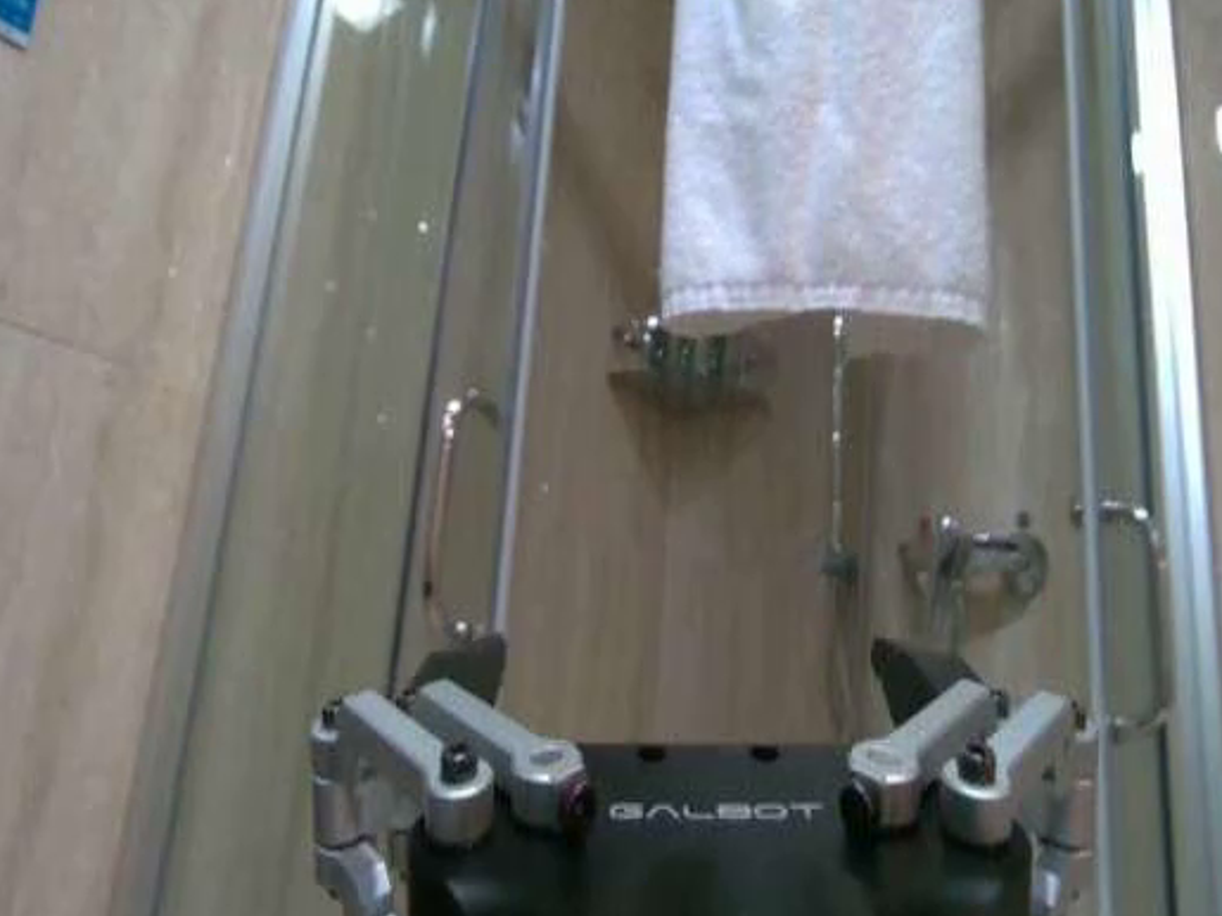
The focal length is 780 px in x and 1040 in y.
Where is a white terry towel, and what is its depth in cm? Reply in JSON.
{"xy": [824, 176], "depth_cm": 49.1}
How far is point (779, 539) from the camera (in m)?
1.320
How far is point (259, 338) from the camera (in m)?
0.861
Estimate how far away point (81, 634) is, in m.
0.749
